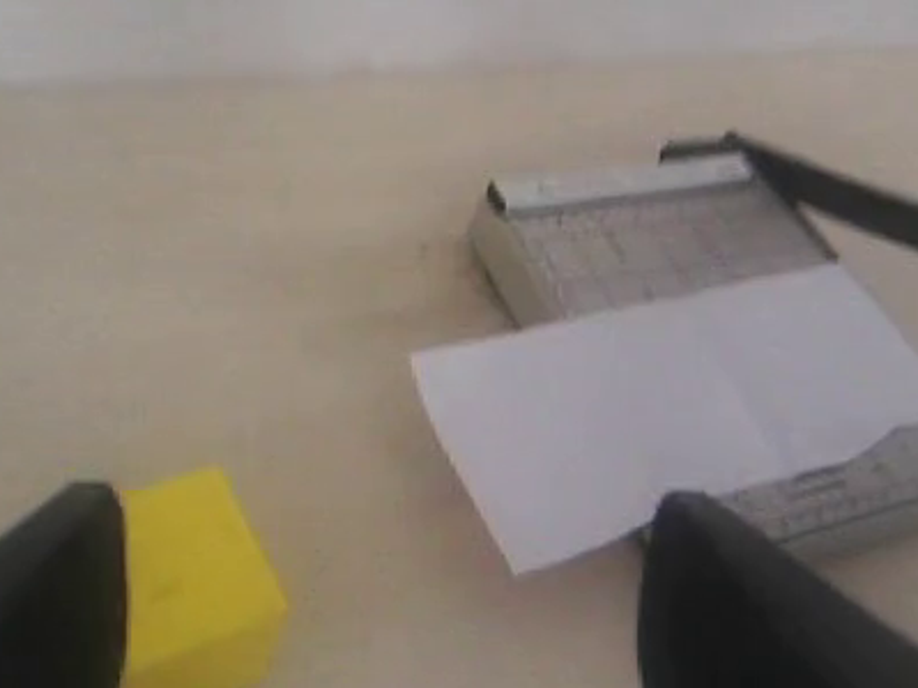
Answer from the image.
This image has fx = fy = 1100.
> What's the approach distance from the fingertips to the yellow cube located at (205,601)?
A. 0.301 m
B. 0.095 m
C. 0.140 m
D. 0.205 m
D.
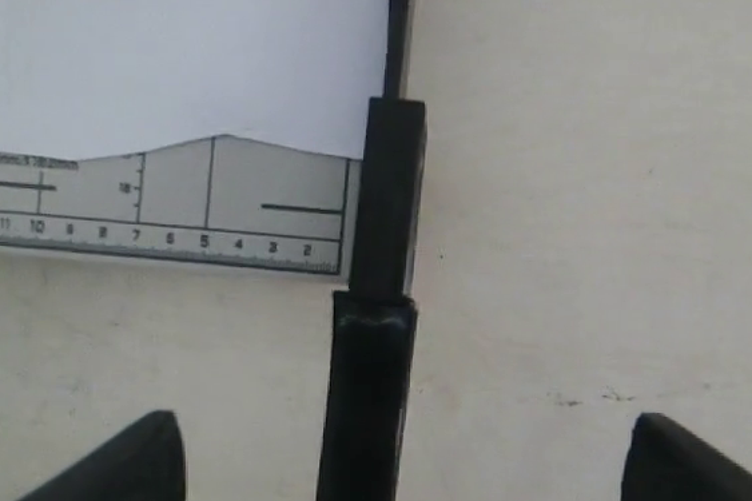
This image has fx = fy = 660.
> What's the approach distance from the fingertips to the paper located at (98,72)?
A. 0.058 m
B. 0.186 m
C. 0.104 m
C.
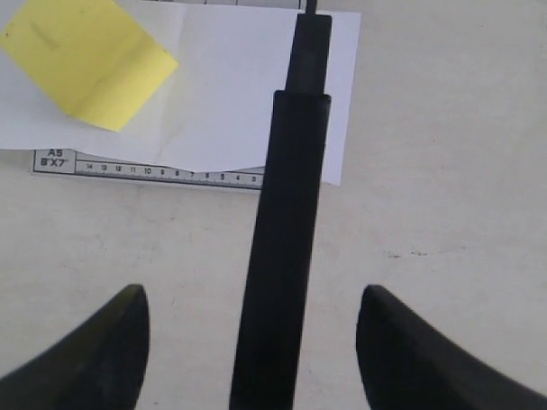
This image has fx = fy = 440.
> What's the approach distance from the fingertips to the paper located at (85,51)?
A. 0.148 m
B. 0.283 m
A.
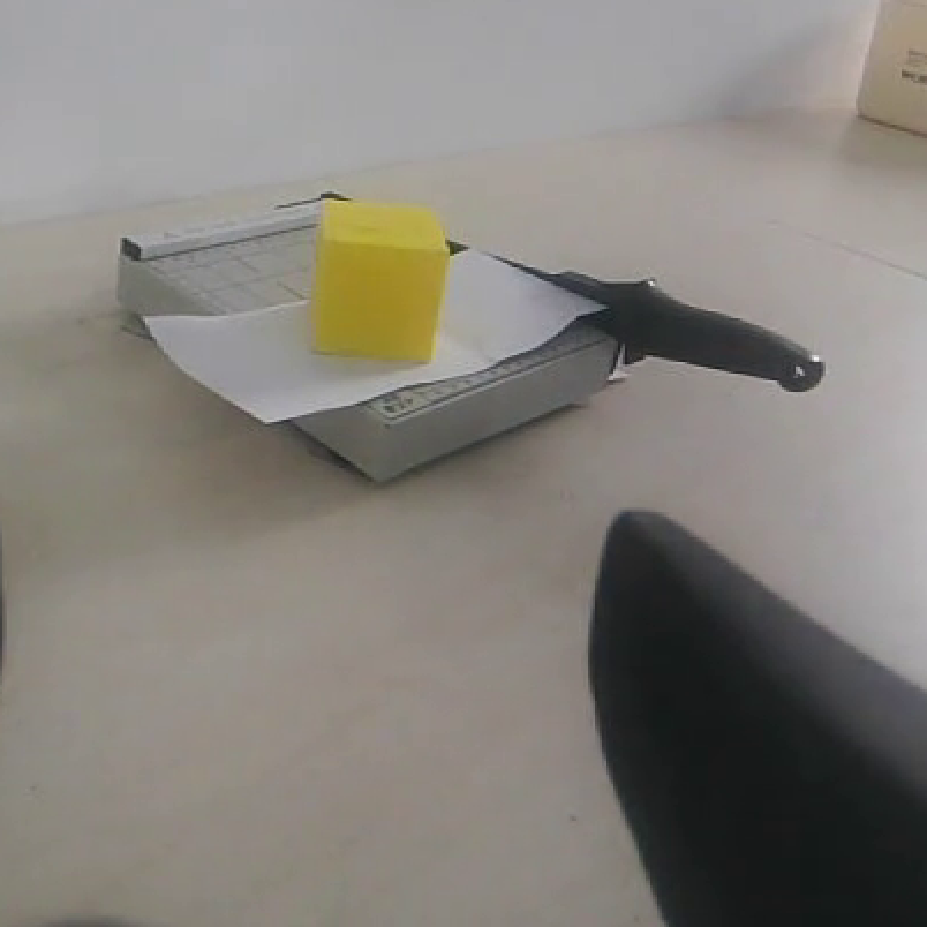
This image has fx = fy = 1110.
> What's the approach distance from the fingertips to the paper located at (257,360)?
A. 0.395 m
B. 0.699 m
A.
